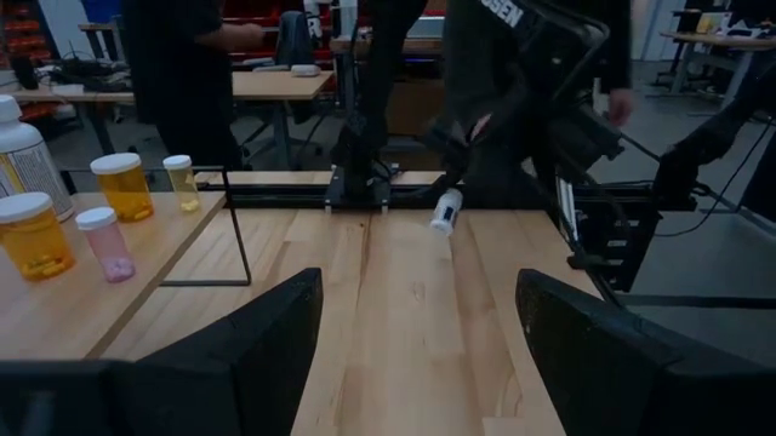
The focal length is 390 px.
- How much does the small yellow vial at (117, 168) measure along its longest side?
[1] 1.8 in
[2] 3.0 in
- 2
